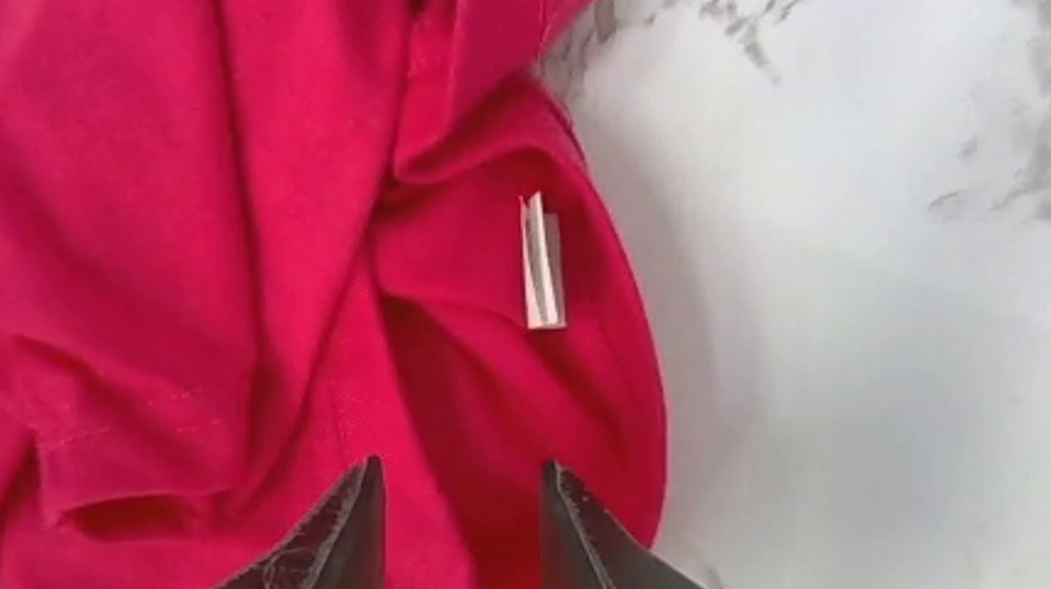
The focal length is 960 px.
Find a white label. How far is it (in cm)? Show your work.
Position in the image: (539, 258)
Edges: (536, 195), (546, 329)
Size in pixels = √((546 − 536)² + (329 − 195)²) = 134 px
Real size ≈ 2.8 cm
Distance = focal length × real size / size in pixels = 960 × 2.8 / 134 = 20.1 cm
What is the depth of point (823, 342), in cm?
19.8
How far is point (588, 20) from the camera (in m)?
0.208
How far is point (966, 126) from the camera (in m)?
0.192
